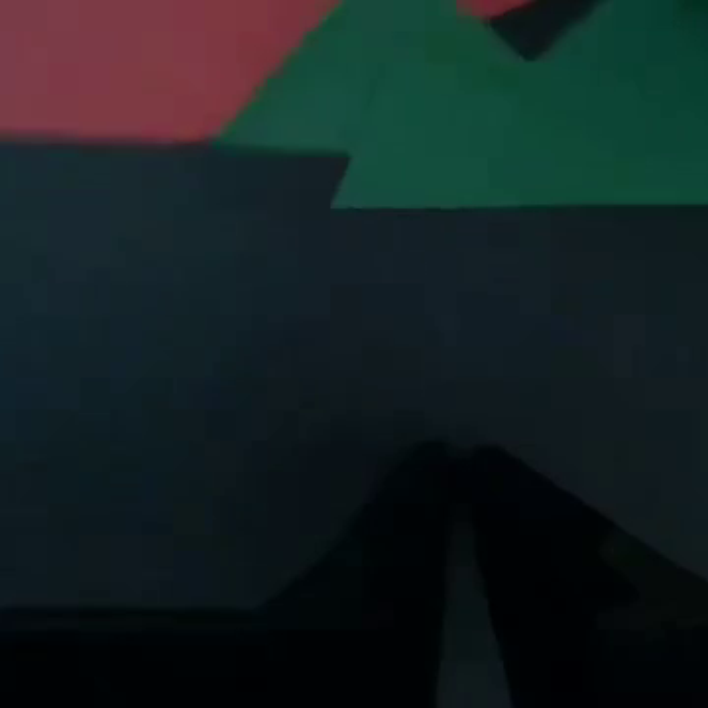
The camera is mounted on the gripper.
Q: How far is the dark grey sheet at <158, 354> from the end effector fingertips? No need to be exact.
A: About 5 cm.
